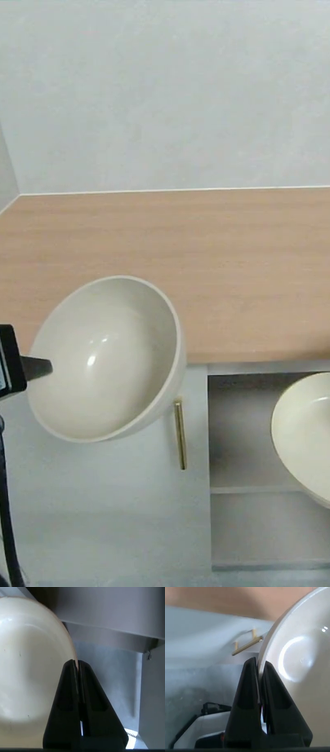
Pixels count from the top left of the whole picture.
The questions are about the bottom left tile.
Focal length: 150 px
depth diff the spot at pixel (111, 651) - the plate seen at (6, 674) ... 716 mm
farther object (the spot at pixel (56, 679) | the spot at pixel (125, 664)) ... the spot at pixel (125, 664)
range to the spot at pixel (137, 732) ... 865 mm
